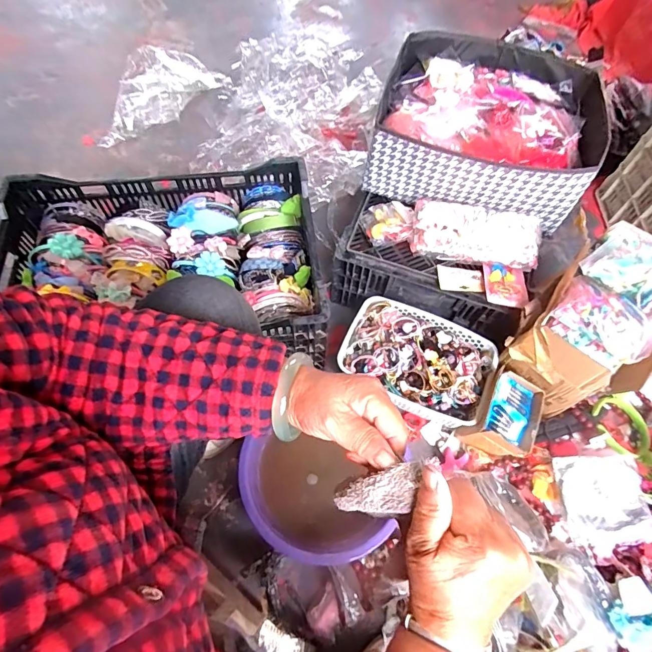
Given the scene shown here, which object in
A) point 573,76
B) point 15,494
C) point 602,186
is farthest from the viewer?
point 602,186

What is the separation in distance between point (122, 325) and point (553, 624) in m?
0.764

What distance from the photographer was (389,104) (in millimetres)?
797

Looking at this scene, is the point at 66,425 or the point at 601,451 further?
the point at 601,451

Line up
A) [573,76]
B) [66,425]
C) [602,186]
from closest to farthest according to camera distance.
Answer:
[66,425]
[573,76]
[602,186]

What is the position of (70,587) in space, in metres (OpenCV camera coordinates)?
(-0.119, 0.122, 0.186)

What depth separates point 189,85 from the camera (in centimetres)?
118.6

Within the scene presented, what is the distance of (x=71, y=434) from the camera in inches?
10.70

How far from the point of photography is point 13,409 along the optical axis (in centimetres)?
22.2

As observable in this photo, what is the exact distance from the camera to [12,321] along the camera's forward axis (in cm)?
27.7

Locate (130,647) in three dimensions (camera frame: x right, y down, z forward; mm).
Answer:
(-97, 160, 199)

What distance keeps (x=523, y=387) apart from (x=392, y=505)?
0.595 m

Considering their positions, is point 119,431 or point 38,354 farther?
point 119,431

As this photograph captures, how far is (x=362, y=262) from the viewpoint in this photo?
0.805m

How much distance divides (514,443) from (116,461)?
670 millimetres

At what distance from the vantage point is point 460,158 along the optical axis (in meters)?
0.690

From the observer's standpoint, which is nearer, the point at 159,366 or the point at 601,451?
the point at 159,366

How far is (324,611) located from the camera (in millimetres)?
669

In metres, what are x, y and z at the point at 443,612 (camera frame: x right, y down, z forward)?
(0.072, 0.176, 0.246)

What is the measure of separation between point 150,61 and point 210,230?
696 millimetres

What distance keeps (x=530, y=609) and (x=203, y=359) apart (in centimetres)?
68.2

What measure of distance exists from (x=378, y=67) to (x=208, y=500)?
129.7cm

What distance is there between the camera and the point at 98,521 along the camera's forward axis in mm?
225
